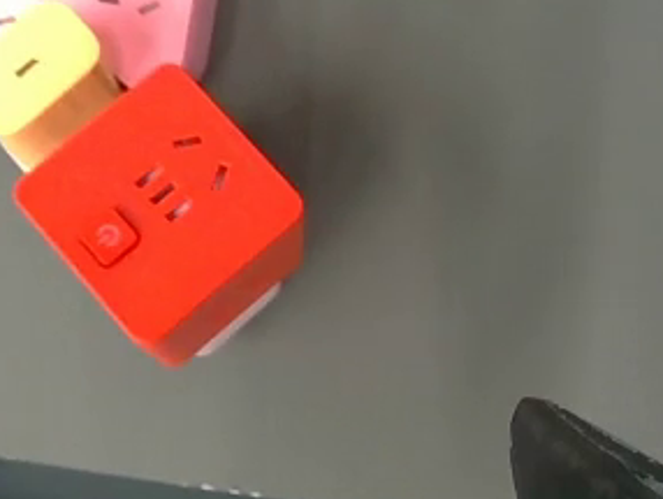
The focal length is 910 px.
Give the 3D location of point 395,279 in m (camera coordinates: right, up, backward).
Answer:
(0.021, -0.010, -0.312)

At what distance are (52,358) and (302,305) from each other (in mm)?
110

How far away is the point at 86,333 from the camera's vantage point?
351 millimetres

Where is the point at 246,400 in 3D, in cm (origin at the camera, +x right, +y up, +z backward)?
(-3.2, -5.6, -33.3)

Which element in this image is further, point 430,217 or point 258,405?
point 258,405

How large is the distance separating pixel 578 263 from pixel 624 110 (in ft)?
0.160

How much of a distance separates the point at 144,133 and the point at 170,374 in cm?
12.4

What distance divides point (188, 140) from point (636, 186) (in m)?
0.138

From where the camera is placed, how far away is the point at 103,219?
0.239 meters

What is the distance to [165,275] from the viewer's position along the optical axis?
9.36 inches

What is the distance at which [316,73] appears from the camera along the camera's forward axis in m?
0.313

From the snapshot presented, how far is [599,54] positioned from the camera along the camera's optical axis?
0.286 metres

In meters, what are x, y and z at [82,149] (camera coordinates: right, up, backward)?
(-0.068, 0.027, -0.245)

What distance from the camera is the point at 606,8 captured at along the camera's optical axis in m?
0.284

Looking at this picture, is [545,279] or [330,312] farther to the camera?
[330,312]

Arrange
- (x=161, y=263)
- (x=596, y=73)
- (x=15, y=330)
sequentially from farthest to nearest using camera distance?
(x=15, y=330), (x=596, y=73), (x=161, y=263)

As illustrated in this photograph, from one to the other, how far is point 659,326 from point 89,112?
0.621ft

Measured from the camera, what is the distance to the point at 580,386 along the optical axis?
29.7cm

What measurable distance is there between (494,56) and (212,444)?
171 mm

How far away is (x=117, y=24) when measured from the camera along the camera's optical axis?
298mm

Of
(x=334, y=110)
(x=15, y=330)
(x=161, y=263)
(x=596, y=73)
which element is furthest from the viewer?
(x=15, y=330)

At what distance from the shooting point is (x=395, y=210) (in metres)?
0.310

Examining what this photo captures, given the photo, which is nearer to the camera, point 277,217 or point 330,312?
point 277,217
